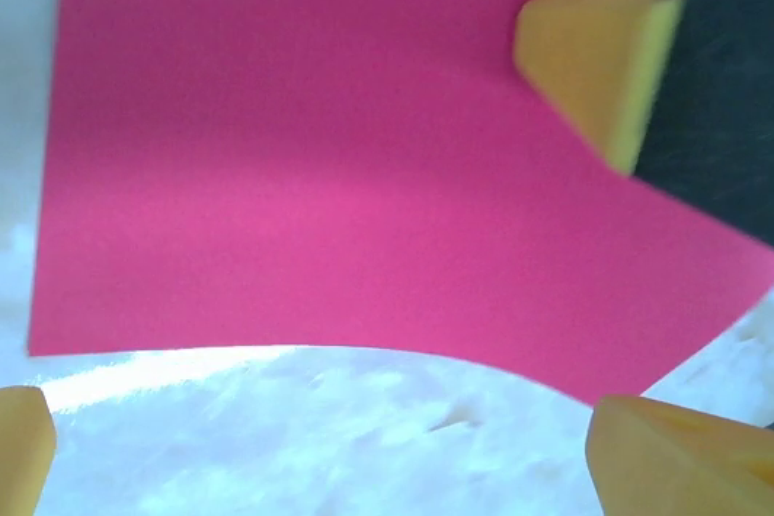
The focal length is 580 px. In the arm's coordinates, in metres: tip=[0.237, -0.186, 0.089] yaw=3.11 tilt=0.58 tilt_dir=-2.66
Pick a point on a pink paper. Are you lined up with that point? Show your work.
Pink paper: pixel (304, 153)
Going straight down, the gripper lands at: (179, 283)
Offset right in the image ≈ 0.035 m
Offset up in the image ≈ 0.036 m
Image right, in the arm's axes = (cos(yaw), sin(yaw)) = (cos(3.11), sin(3.11)) = (-1.000, 0.032)
Image up, in the arm's axes = (-sin(yaw), cos(yaw)) = (-0.032, -1.000)
Move = offset right · image right + offset up · image up = 0.035 · (-1.000, 0.032) + 0.036 · (-0.032, -1.000) = (-0.036, -0.035) m
Goal = tip + move = (0.237, -0.186) + (-0.036, -0.035) = (0.201, -0.221) m
Length of the move = √((-0.036)² + (-0.035)²) = 0.050 m
Lined up (within 0.02 m)? 0.050 ≥ 0.02, so no
